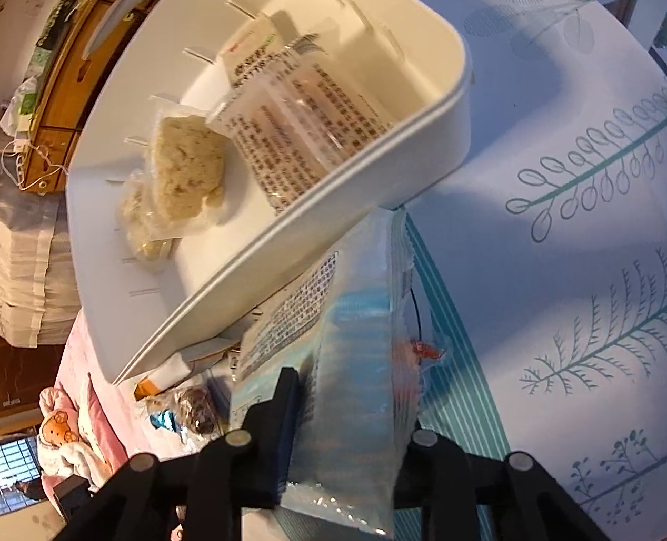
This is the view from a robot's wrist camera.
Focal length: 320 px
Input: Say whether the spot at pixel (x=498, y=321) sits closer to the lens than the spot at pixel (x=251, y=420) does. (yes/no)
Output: No
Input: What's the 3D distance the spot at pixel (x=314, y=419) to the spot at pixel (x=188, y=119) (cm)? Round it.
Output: Around 22 cm
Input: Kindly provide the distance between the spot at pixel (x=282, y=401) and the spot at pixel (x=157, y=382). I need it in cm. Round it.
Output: Around 20 cm
